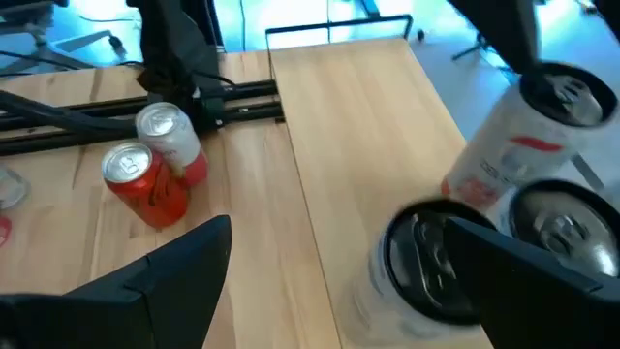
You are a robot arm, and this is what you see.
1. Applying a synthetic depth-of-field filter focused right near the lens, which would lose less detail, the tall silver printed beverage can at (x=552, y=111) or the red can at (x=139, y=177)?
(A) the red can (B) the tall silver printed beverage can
B
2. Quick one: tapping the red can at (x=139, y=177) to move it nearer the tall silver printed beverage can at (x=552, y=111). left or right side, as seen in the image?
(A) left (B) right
A
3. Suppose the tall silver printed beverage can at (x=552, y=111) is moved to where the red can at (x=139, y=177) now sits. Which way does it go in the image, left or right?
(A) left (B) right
A
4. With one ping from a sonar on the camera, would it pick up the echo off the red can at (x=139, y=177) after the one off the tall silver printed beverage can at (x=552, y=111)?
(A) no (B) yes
B
